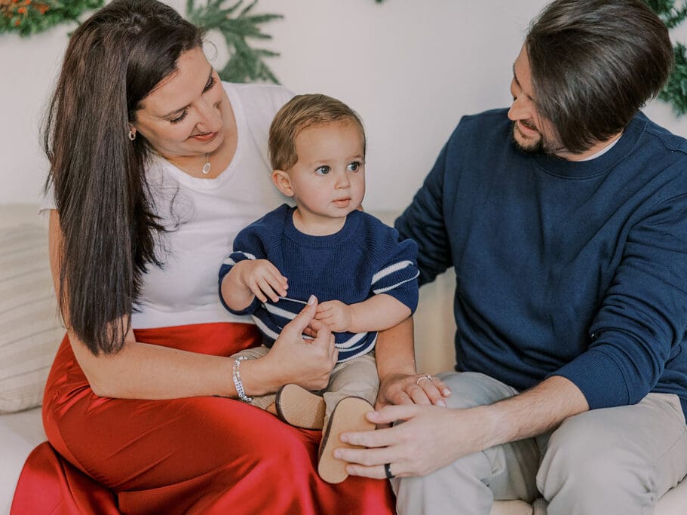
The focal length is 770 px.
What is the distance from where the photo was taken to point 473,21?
229 centimetres

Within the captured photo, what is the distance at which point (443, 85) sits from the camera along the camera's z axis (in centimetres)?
232

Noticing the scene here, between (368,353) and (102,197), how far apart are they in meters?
0.65

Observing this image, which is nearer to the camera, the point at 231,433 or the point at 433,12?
the point at 231,433

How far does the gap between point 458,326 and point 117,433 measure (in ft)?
2.62

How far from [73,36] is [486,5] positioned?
1263 millimetres

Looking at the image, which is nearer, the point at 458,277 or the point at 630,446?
the point at 630,446

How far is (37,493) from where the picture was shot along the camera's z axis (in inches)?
61.8

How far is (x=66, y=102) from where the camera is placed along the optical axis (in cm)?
151

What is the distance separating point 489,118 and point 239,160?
582 millimetres

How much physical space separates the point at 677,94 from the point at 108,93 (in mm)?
1537

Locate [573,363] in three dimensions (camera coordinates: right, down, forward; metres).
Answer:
(0.43, 0.20, 1.45)

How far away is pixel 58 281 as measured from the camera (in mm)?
1572

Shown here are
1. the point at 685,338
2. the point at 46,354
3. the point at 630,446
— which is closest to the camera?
the point at 630,446

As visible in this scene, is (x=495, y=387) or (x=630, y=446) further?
(x=495, y=387)

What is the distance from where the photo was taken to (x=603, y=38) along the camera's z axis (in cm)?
141

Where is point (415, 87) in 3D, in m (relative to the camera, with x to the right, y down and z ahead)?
(0.22, -0.51, 2.32)

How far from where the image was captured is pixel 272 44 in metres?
2.30

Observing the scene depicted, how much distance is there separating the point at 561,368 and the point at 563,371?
0.01 metres

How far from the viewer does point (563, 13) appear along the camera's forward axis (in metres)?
1.45

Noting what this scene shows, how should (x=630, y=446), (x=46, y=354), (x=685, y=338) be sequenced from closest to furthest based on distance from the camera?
(x=630, y=446) → (x=685, y=338) → (x=46, y=354)

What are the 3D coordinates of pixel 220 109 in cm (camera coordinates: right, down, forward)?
(-27, -33, 171)

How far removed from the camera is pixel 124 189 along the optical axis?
4.99ft
